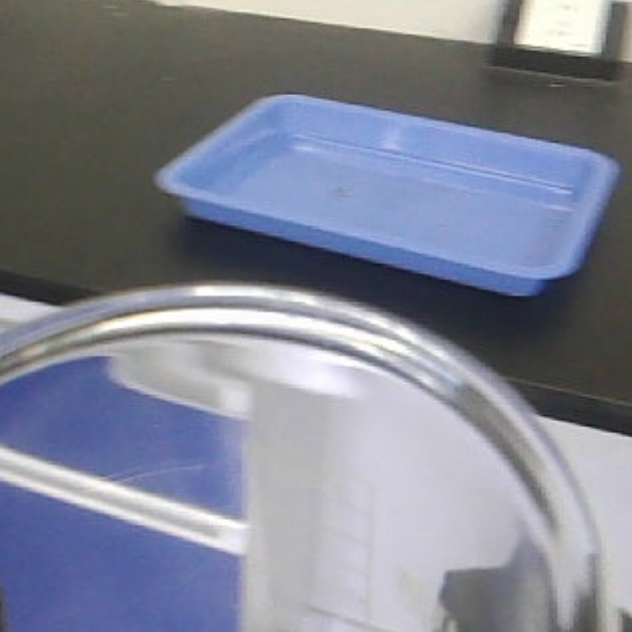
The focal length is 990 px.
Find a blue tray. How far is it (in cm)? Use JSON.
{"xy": [387, 190], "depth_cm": 89.2}
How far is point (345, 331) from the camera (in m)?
0.116
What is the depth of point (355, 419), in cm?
11.7
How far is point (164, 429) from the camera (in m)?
0.133
